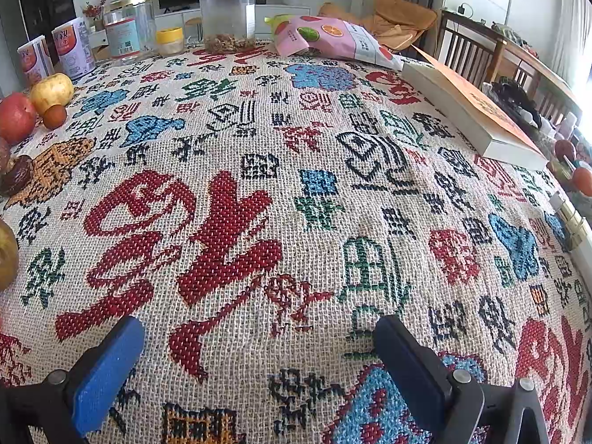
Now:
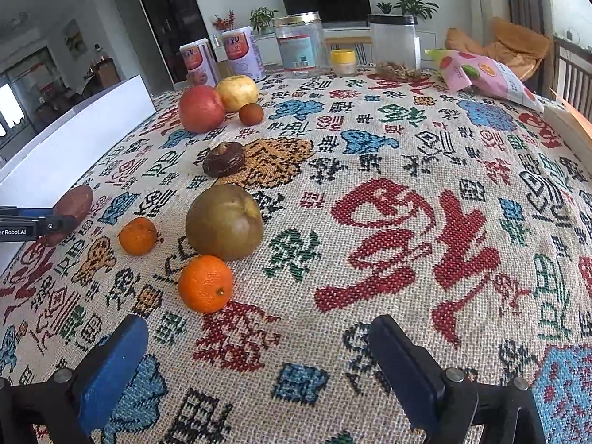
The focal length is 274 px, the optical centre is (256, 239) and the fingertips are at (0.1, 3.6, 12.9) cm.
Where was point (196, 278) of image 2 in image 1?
out of view
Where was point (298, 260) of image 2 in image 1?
[46, 283]
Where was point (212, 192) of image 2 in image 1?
out of view
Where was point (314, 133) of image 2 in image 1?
[102, 127]
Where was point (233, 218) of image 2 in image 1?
out of view
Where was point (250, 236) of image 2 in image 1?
out of view
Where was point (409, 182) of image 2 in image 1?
[176, 170]
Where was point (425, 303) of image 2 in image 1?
[161, 326]
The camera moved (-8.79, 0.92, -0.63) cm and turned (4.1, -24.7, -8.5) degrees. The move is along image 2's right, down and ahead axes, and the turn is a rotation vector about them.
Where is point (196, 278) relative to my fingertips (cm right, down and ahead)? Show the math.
In image 1: out of view, so can't triangulate
Estimated depth ~ 13.8 cm
Right of the camera = (x - centre x) * depth / focal length = (196 - 256) * 13.8 / 274 = -3.0 cm
Down from the camera = (y - centre y) * depth / focal length = (278 - 239) * 13.8 / 274 = 2.0 cm
From the fingertips = (right, down, depth) - fingertips = (-3.0, 2.0, 13.8) - (0.1, 3.6, 12.9) = (-3.1, -1.6, 0.9) cm
Between the fingers? maybe
